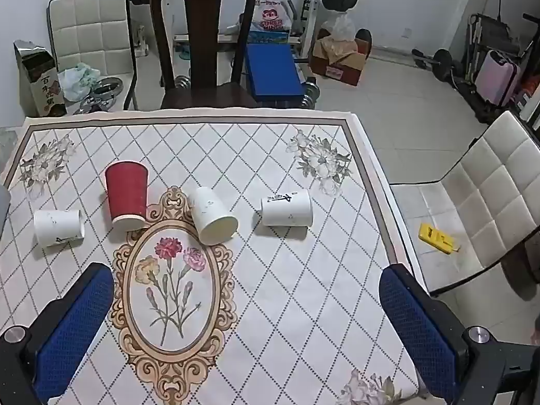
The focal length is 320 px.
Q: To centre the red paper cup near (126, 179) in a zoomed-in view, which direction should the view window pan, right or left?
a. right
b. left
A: b.
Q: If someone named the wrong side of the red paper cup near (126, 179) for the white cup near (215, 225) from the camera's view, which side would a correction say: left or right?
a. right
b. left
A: a.
